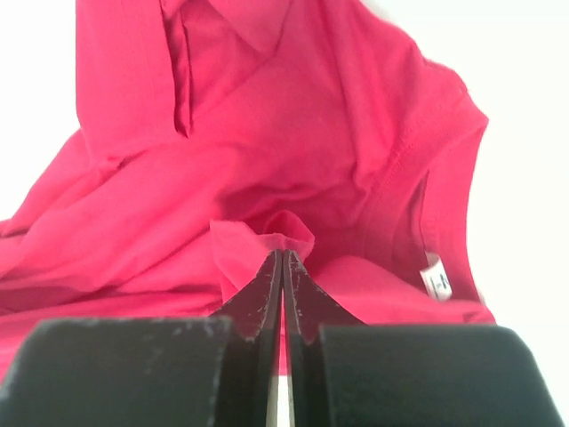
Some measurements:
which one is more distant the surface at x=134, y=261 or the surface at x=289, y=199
The surface at x=134, y=261.

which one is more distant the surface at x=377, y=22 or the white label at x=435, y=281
The white label at x=435, y=281.

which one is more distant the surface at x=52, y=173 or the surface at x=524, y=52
The surface at x=52, y=173.

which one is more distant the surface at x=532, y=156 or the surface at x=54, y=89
The surface at x=54, y=89.

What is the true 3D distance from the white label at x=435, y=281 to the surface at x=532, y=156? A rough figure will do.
4 inches.

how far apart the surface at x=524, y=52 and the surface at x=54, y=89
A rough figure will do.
11 inches.

